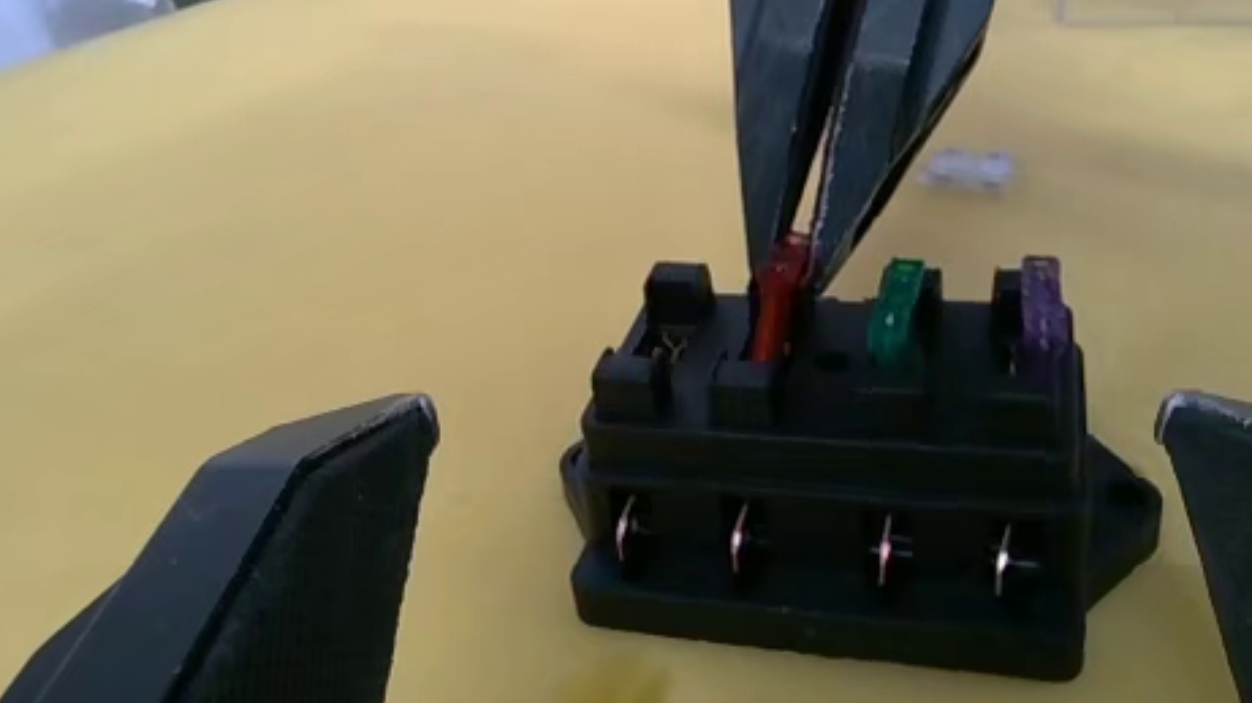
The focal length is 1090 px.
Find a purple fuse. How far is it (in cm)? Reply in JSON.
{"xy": [1044, 335], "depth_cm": 13.5}
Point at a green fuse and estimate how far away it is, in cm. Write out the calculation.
Location: (900, 286)
Edges: (884, 368), (904, 258)
Size in pixels = sqrt((904 - 884)^2 + (368 - 258)^2) = 112 px
Actual size ≈ 1.5 cm
Depth = focal length * actual size / size in pixels = 1090 * 1.5 / 112 = 14.6 cm
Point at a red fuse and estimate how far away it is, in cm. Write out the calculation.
Location: (786, 272)
Edges: (759, 359), (795, 231)
Size in pixels = sqrt((795 - 759)^2 + (359 - 231)^2) = 133 px
Actual size ≈ 1.8 cm
Depth = focal length * actual size / size in pixels = 1090 * 1.8 / 133 = 14.8 cm
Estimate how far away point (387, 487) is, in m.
0.090
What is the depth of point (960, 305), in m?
0.146
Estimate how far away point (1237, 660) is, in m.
0.089
